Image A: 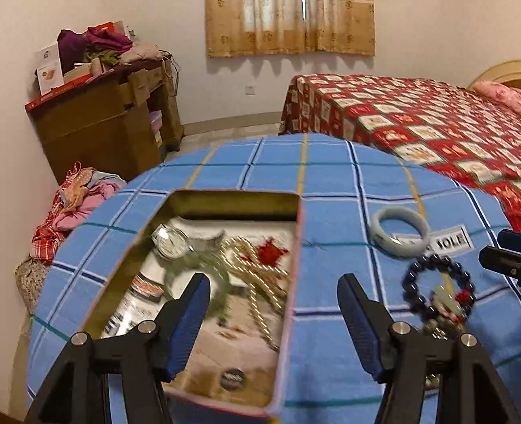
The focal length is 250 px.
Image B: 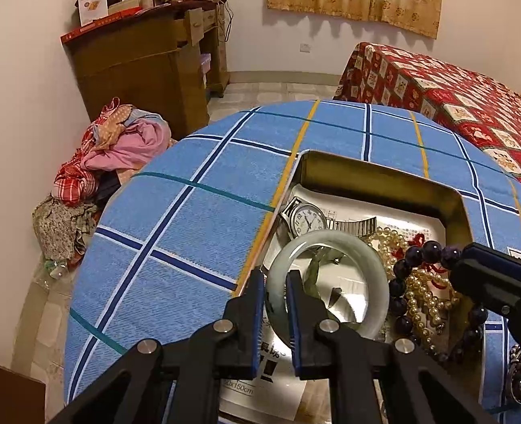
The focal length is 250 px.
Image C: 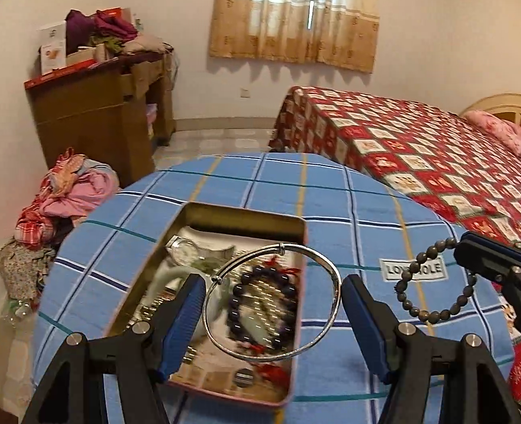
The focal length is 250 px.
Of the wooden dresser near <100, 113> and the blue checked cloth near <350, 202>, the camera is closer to the blue checked cloth.
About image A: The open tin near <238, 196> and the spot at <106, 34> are 155 centimeters apart.
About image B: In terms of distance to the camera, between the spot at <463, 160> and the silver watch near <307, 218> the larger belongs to the spot at <463, 160>.
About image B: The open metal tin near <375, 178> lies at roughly 20 centimeters from the camera.
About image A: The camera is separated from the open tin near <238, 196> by 26 centimeters.
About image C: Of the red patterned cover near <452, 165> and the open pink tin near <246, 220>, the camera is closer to the open pink tin.
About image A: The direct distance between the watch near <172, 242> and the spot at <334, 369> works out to 19 centimeters.
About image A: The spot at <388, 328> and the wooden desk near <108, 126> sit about 125 centimeters from each other.
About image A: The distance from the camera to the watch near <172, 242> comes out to 24 centimeters.
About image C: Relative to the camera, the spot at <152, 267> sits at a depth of 23 centimeters.
